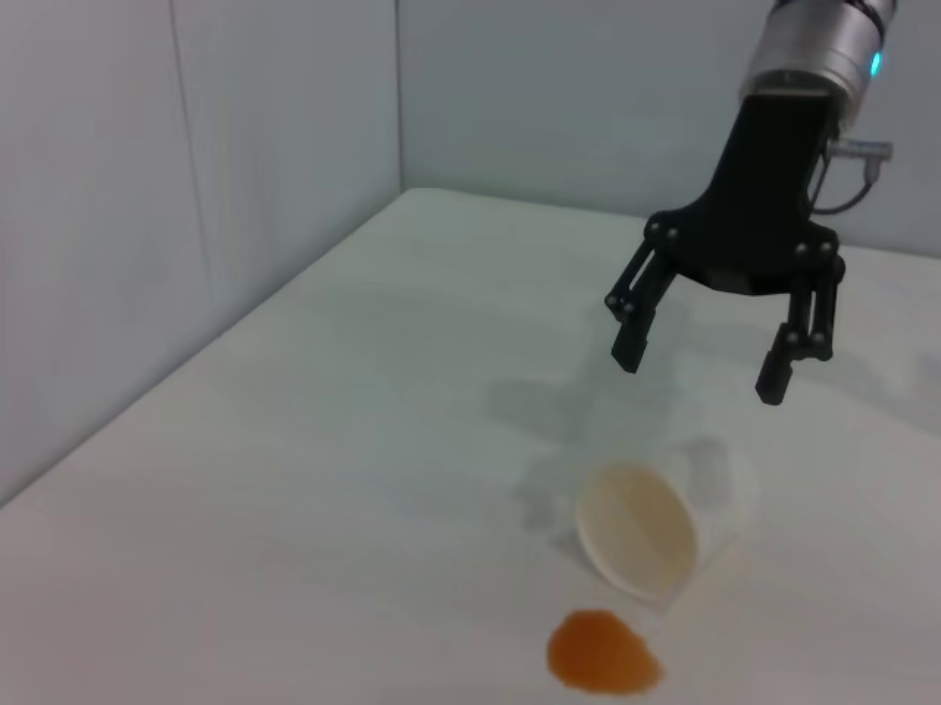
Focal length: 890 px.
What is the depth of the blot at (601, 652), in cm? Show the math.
Physical size ≈ 4.7 cm
Edges: (547, 652), (649, 652)
Size in pixels = 649 - 547 = 102 px
Distance from the camera = focal length × physical size / size in pixels = 890 × 4.7 / 102 = 41.0 cm
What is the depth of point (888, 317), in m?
0.748
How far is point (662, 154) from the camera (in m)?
0.869
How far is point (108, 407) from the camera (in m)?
0.558
